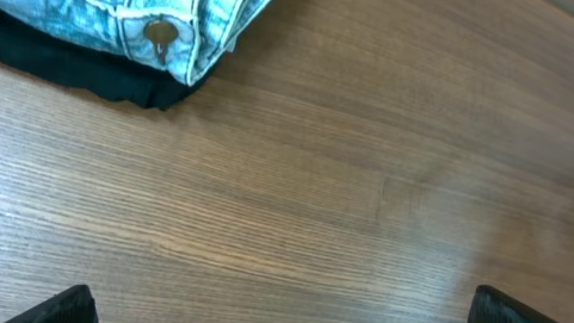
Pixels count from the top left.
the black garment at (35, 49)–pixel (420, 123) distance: 297 mm
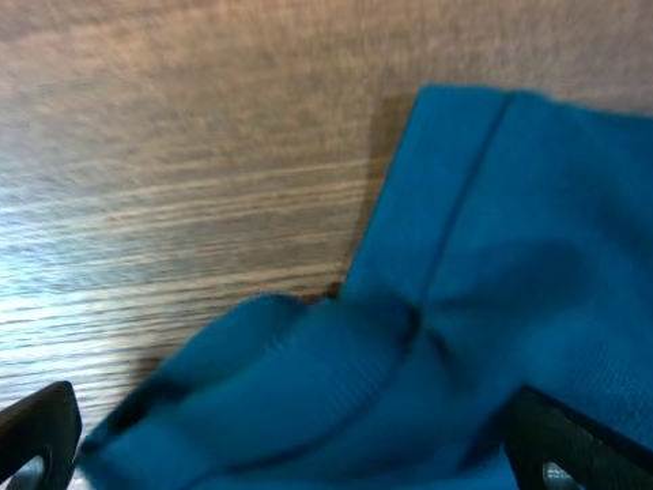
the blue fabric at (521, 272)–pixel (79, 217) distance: 110 mm
